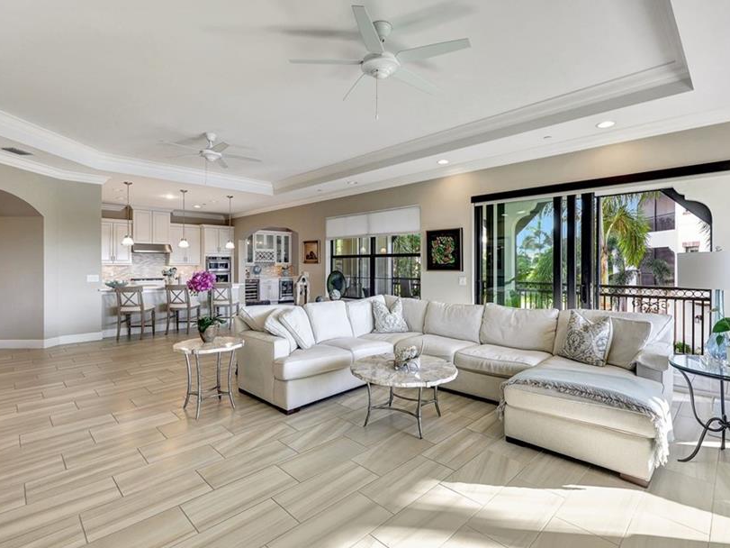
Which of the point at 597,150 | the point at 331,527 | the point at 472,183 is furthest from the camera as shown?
the point at 472,183

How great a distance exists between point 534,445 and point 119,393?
403 centimetres

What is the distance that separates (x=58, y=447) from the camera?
2934 millimetres

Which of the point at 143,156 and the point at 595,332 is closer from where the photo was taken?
the point at 595,332

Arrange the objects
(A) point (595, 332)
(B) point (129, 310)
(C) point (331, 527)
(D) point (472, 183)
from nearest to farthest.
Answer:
1. (C) point (331, 527)
2. (A) point (595, 332)
3. (D) point (472, 183)
4. (B) point (129, 310)

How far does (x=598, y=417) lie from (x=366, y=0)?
3014 mm

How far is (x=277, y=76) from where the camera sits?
10.6 ft

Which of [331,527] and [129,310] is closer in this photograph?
[331,527]

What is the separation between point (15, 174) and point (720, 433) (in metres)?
8.63

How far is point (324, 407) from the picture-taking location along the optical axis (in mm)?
3611

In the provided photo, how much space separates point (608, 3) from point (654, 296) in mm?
3856

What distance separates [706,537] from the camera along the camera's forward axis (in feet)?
6.05

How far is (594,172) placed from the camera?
4.26 metres

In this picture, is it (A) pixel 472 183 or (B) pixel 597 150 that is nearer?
(B) pixel 597 150

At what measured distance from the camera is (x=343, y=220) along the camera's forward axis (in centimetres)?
744

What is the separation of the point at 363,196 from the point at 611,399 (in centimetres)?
535

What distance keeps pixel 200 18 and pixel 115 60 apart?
1039 millimetres

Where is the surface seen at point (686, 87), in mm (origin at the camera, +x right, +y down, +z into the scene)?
(2612, -1511, 2918)

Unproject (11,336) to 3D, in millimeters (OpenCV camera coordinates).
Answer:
(-5514, 966, 6155)

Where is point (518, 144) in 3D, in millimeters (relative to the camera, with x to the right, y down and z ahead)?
(1835, -1537, 4362)

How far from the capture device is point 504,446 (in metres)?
2.81

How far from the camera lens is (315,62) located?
2.46 m

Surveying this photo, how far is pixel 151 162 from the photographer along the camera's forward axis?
6.10 meters
